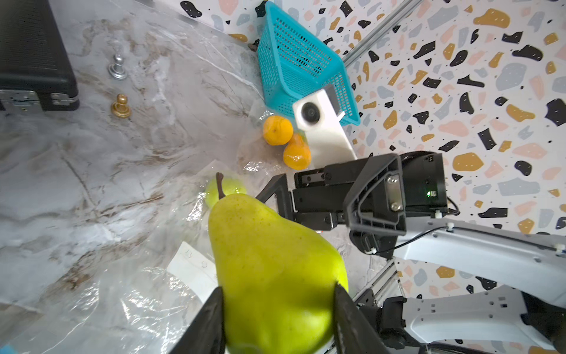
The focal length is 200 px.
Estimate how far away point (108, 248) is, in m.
0.263
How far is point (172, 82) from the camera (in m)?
0.388
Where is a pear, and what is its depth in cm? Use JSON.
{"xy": [280, 268], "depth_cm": 9.2}
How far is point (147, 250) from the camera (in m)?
0.288
